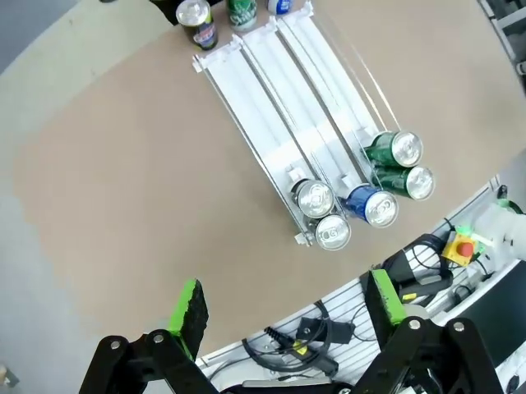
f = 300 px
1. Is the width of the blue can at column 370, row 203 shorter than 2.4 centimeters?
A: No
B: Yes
A: No
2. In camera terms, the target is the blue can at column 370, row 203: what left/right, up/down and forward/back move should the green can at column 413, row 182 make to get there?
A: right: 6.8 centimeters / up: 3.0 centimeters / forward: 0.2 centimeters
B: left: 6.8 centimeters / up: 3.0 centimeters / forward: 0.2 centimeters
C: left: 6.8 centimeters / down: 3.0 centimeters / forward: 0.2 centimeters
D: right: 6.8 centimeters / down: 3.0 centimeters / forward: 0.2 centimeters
C: left: 6.8 centimeters / down: 3.0 centimeters / forward: 0.2 centimeters
